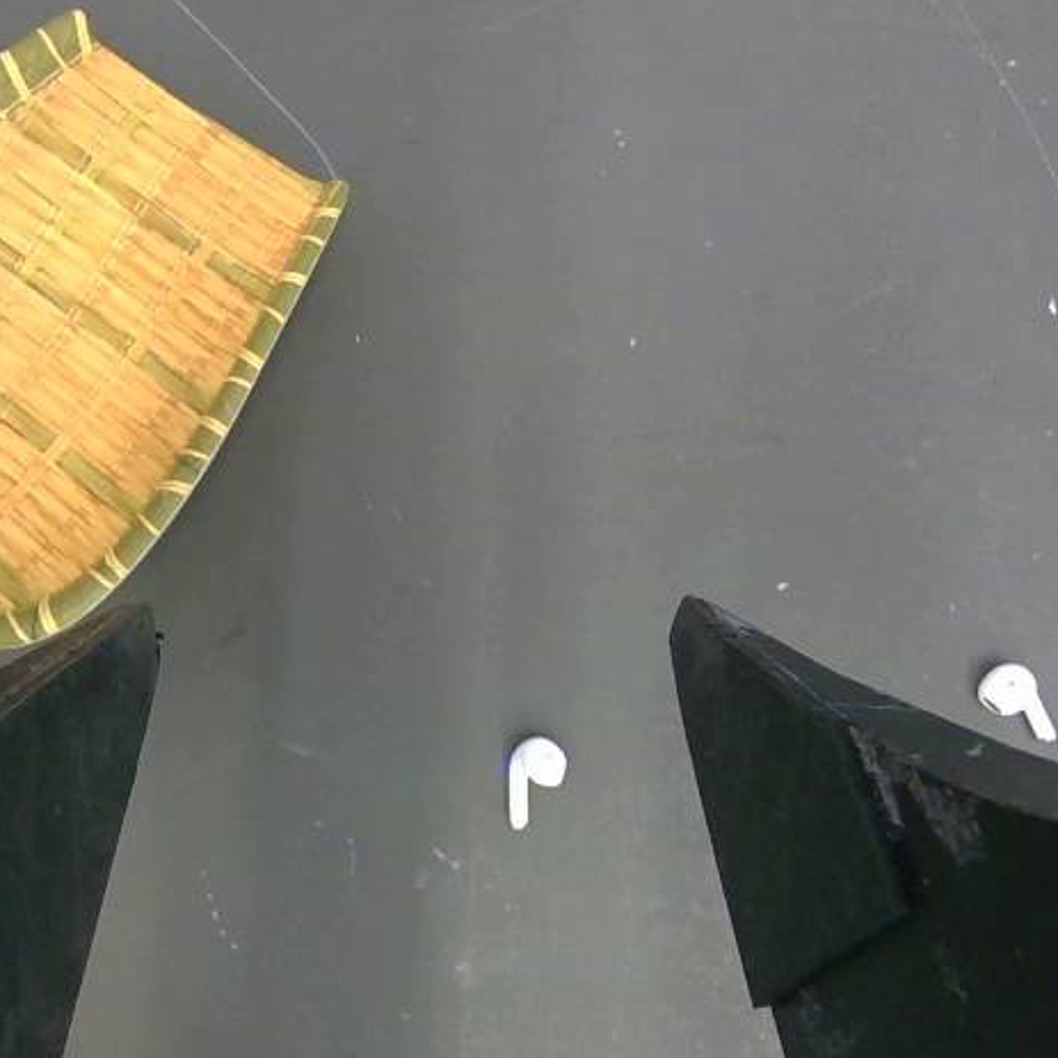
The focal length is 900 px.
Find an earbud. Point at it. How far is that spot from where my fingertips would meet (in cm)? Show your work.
Where the fingertips would meet: pixel (410, 626), depth ≈ 14.9 cm
Earbud: pixel (1011, 691), depth ≈ 31.5 cm
Ahead = object depth − fingertip depth = 31.5 − 14.9 = 16.6 cm
Right of the fingertips ≈ 21.6 cm
Down from the fingertips ≈ 4.5 cm
Distance = √(ahead² + right² + down²) = √(16.6² + 21.6² + 4.5²) = 27.6 cm
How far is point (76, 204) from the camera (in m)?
0.327
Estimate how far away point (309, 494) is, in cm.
32.9
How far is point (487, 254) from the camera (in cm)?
34.7
